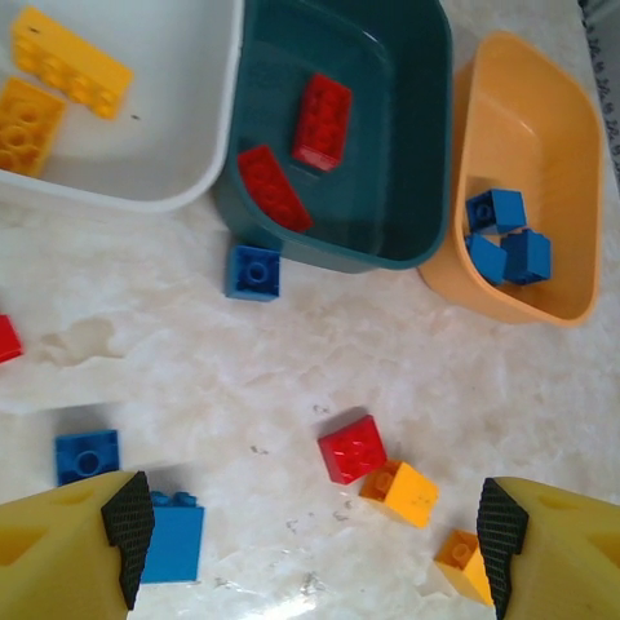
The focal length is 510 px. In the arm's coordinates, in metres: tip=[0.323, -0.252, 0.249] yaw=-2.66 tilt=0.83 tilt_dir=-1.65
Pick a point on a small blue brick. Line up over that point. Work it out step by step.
Small blue brick: pixel (85, 455)
Going straight down, the gripper lands at: (117, 452)
Offset right in the picture ~ -0.015 m
Offset up in the picture ~ -0.001 m
Picture right, in the arm's axes = (cos(yaw), sin(yaw)) = (cos(-2.66), sin(-2.66)) = (-0.886, -0.463)
Picture up, in the arm's axes = (-sin(yaw), cos(yaw)) = (0.463, -0.886)
Move = offset right * picture right + offset up * picture up = -0.015 * (-0.886, -0.463) + (-0.001) * (0.463, -0.886) = (0.013, 0.008) m
Goal = tip + move = (0.323, -0.252) + (0.013, 0.008) = (0.336, -0.244) m
Distance to move = sqrt(0.013**2 + 0.008**2) = 0.015 m
Lined up to begin with (within 0.02 m)? 0.015 < 0.02, so yes
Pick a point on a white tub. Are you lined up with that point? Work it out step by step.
White tub: pixel (149, 160)
Going straight down, the gripper lands at: (117, 452)
Offset right in the picture ~ 0.006 m
Offset up in the picture ~ 0.183 m
Picture right, in the arm's axes = (cos(yaw), sin(yaw)) = (cos(-2.66), sin(-2.66)) = (-0.886, -0.463)
Picture up, in the arm's axes = (-sin(yaw), cos(yaw)) = (0.463, -0.886)
Move = offset right * picture right + offset up * picture up = 0.006 * (-0.886, -0.463) + 0.183 * (0.463, -0.886) = (0.079, -0.165) m
Goal = tip + move = (0.323, -0.252) + (0.079, -0.165) = (0.402, -0.417) m
Distance to move = sqrt(0.079**2 + (-0.165)**2) = 0.183 m
Lined up (within 0.02 m)? 0.183 >= 0.02, so no
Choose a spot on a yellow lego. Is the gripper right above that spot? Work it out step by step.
Yellow lego: pixel (49, 52)
Going straight down, the gripper lands at: (117, 452)
Offset right in the picture ~ -0.058 m
Offset up in the picture ~ 0.218 m
Picture right, in the arm's axes = (cos(yaw), sin(yaw)) = (cos(-2.66), sin(-2.66)) = (-0.886, -0.463)
Picture up, in the arm's axes = (-sin(yaw), cos(yaw)) = (0.463, -0.886)
Move = offset right * picture right + offset up * picture up = -0.058 * (-0.886, -0.463) + 0.218 * (0.463, -0.886) = (0.152, -0.166) m
Goal = tip + move = (0.323, -0.252) + (0.152, -0.166) = (0.475, -0.418) m
Distance to move = sqrt(0.152**2 + (-0.166)**2) = 0.225 m
Lined up (within 0.02 m)? 0.225 >= 0.02, so no
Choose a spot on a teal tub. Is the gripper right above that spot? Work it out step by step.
Teal tub: pixel (379, 209)
Going straight down, the gripper lands at: (117, 452)
Offset right in the picture ~ 0.188 m
Offset up in the picture ~ 0.187 m
Picture right, in the arm's axes = (cos(yaw), sin(yaw)) = (cos(-2.66), sin(-2.66)) = (-0.886, -0.463)
Picture up, in the arm's axes = (-sin(yaw), cos(yaw)) = (0.463, -0.886)
Move = offset right * picture right + offset up * picture up = 0.188 * (-0.886, -0.463) + 0.187 * (0.463, -0.886) = (-0.080, -0.253) m
Goal = tip + move = (0.323, -0.252) + (-0.080, -0.253) = (0.243, -0.505) m
Distance to move = sqrt((-0.080)**2 + (-0.253)**2) = 0.265 m
Lined up (within 0.02 m)? 0.265 >= 0.02, so no
